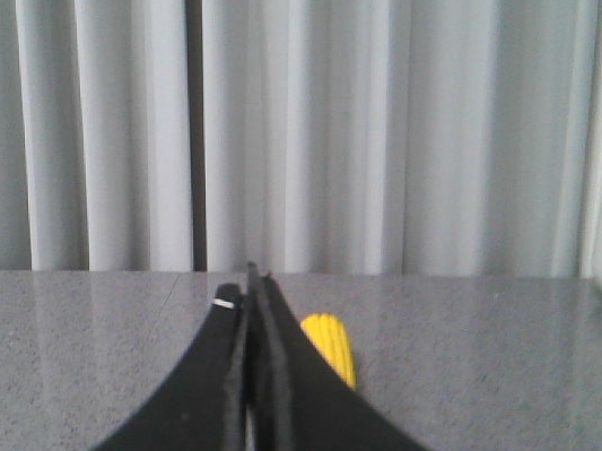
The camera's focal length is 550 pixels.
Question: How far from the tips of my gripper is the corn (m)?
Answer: 0.424 m.

